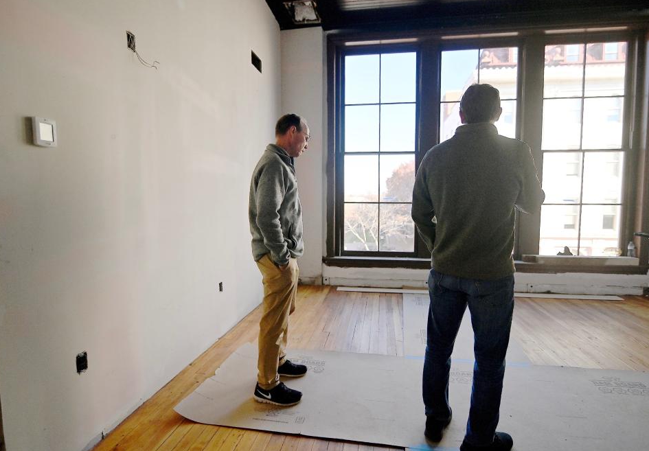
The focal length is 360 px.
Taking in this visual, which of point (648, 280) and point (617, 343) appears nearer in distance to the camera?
point (617, 343)

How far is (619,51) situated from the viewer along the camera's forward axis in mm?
3948

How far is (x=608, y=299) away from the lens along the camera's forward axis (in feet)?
12.2

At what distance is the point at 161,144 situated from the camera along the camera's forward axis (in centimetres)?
204

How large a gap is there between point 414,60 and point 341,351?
3.46 metres

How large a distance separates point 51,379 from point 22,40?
48.2 inches

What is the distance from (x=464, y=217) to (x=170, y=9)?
2.06 meters

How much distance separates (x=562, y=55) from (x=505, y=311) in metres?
4.01

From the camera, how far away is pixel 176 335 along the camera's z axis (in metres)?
2.18

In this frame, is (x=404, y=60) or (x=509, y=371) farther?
(x=404, y=60)

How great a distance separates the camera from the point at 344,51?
4.38m

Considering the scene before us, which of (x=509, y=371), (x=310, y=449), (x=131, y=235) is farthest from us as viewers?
(x=509, y=371)

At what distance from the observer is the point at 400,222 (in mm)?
4382

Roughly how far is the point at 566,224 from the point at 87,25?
467 centimetres

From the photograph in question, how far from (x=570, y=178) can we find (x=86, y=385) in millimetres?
4734

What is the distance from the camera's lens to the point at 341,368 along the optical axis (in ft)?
7.26

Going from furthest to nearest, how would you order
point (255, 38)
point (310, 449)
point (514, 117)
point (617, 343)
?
point (514, 117) → point (255, 38) → point (617, 343) → point (310, 449)

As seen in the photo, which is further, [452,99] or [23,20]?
[452,99]

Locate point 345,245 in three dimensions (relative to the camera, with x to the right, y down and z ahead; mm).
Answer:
(269, 252, 4519)

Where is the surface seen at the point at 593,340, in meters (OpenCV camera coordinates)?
(2.01, 0.86, 2.67)

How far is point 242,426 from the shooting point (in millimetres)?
1669

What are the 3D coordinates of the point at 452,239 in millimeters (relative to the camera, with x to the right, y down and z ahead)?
(497, 53, 1383)

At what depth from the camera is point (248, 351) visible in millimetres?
2489
